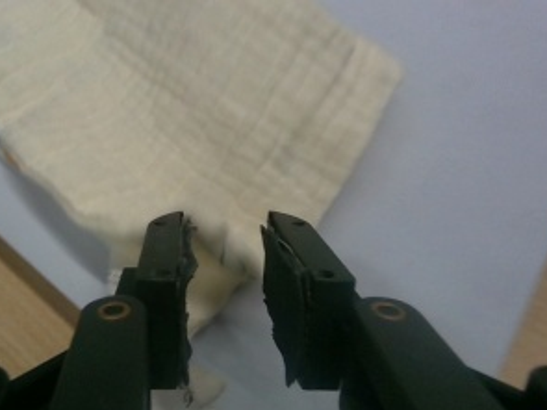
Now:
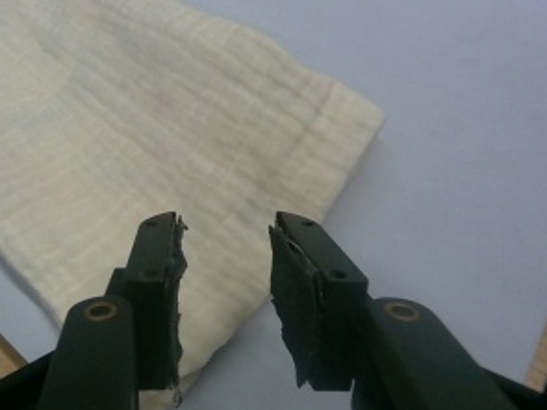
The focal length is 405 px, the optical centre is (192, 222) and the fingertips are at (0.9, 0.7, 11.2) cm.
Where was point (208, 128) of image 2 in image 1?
[238, 71]
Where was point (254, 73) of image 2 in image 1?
[286, 18]
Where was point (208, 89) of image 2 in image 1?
[237, 30]
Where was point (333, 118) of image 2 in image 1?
[360, 70]
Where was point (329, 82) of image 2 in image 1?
[354, 35]
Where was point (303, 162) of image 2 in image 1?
[333, 112]
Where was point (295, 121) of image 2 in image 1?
[326, 71]
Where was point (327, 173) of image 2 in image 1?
[356, 124]
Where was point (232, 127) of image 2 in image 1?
[264, 71]
